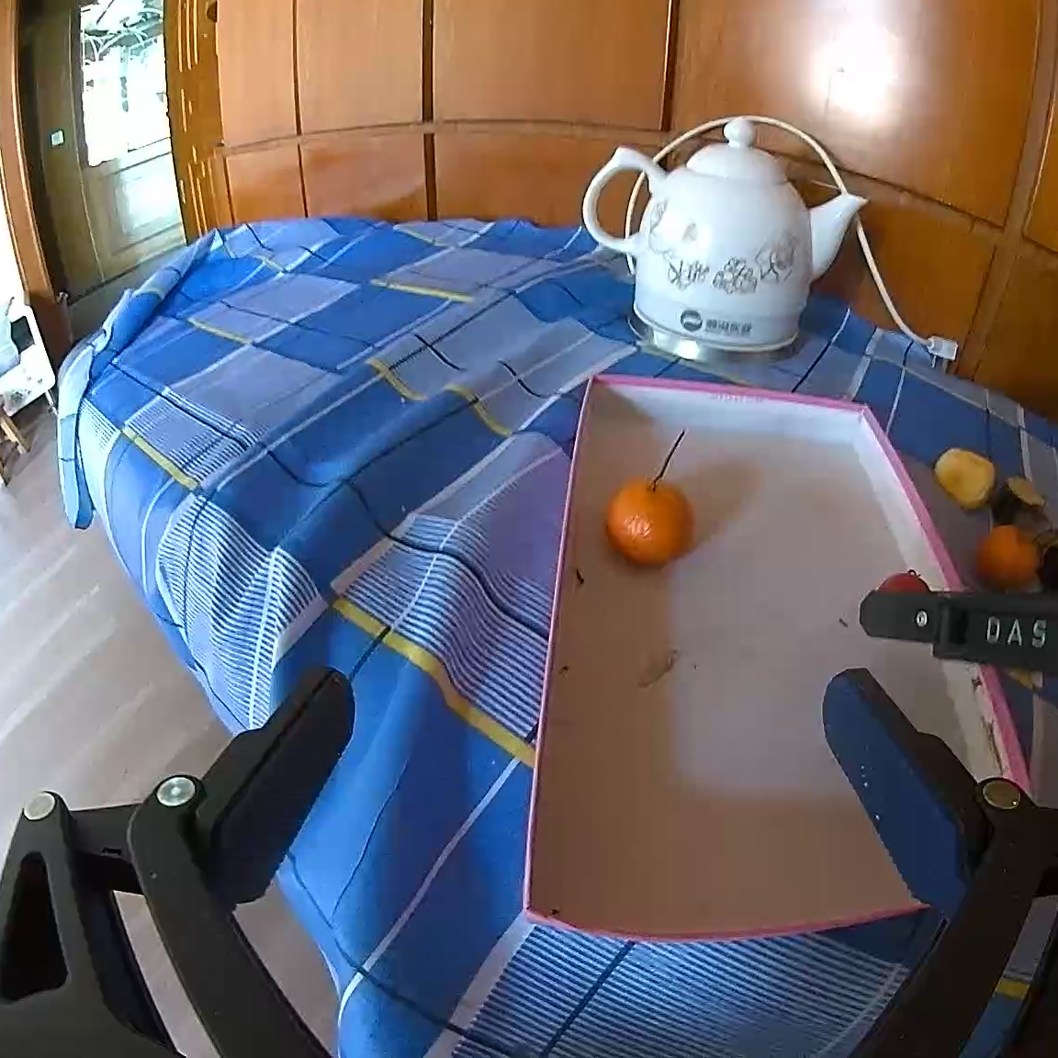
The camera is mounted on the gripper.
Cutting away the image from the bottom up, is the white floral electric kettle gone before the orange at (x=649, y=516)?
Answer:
no
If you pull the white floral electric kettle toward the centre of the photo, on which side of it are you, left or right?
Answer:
left
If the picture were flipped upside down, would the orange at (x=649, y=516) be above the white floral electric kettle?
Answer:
yes
